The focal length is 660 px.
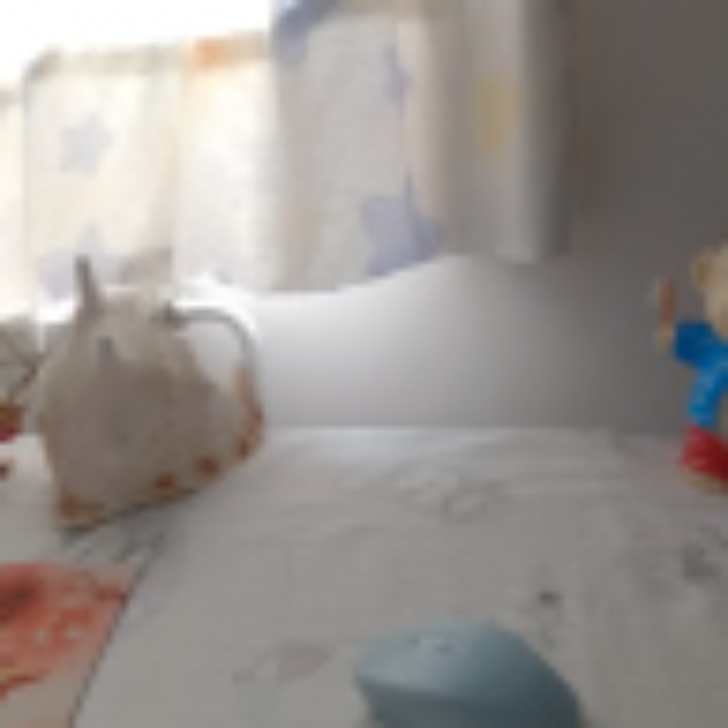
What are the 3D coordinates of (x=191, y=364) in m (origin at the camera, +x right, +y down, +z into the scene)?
(-0.139, -0.006, 0.518)

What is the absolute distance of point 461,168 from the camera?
0.712m

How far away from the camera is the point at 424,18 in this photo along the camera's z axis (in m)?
0.662

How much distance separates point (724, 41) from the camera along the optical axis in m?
0.602

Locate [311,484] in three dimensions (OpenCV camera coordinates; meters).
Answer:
(-0.040, 0.087, 0.487)

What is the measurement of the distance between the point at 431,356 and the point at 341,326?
4.57 inches

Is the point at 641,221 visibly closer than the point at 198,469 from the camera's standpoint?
No

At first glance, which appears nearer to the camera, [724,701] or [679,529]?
[724,701]

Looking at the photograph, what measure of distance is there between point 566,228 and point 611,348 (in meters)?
0.166

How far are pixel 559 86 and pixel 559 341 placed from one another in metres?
0.300

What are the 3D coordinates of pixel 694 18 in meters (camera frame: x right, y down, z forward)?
(0.329, -0.426, 0.606)

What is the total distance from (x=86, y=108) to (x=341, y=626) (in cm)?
73.2

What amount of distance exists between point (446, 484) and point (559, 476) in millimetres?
84

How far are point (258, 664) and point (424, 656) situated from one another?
0.324 feet

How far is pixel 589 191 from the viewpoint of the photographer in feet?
2.268

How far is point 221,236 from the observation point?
72.2cm

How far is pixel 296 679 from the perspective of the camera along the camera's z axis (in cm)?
28.9

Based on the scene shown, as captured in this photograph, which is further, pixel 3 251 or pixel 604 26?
pixel 3 251

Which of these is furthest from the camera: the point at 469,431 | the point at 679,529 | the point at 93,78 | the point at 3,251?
the point at 3,251

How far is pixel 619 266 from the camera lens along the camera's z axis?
704 millimetres

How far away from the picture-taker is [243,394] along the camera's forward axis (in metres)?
0.589

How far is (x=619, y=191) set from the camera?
2.241ft

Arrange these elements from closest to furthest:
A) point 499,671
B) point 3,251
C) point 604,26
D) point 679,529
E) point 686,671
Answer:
point 499,671
point 686,671
point 679,529
point 604,26
point 3,251
